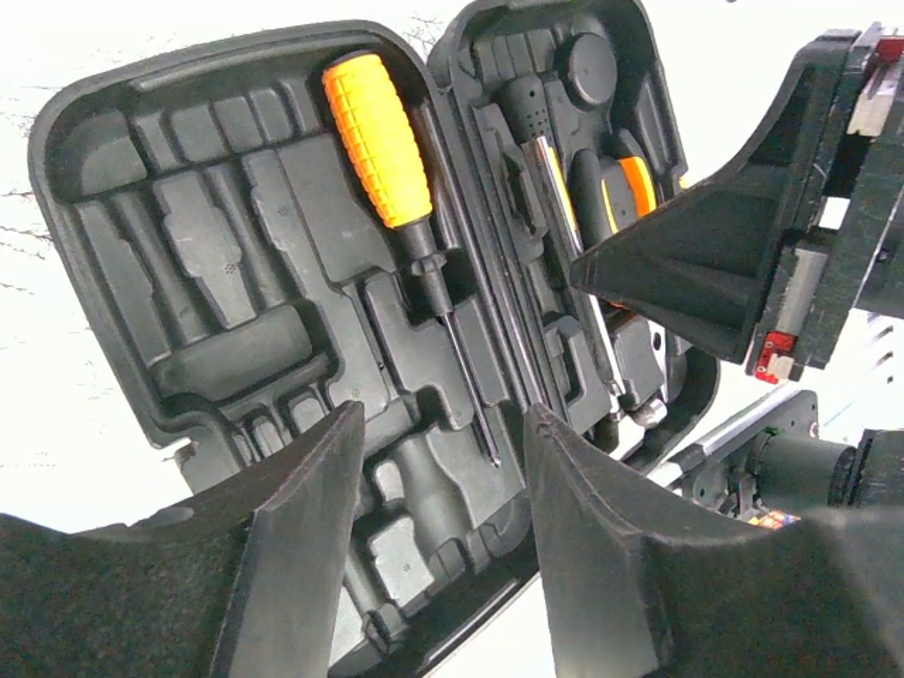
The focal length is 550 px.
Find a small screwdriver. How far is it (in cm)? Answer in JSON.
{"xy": [365, 105], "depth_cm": 20.1}
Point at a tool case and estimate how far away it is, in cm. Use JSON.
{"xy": [243, 283], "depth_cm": 18.6}
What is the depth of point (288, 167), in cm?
20.1
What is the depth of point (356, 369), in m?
0.214
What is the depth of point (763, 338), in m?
0.178
